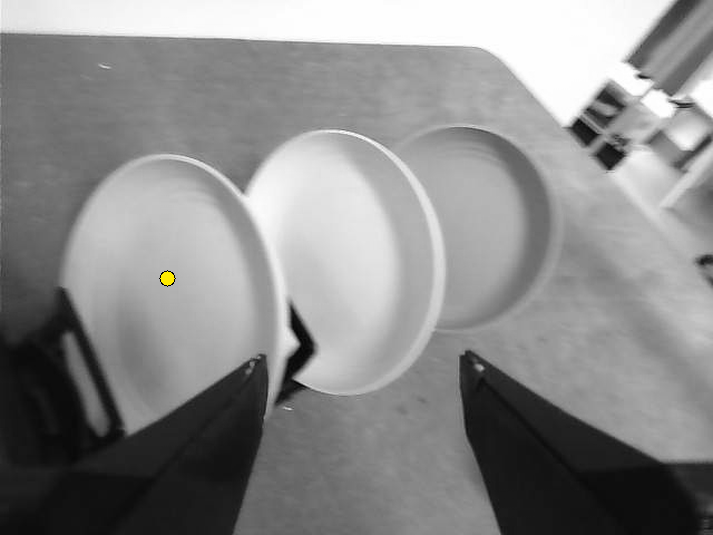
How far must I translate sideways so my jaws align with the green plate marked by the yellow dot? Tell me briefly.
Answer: 0.136 meters to the left, more or less.
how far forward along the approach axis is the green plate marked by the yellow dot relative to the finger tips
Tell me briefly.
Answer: That'd be 0.210 meters.
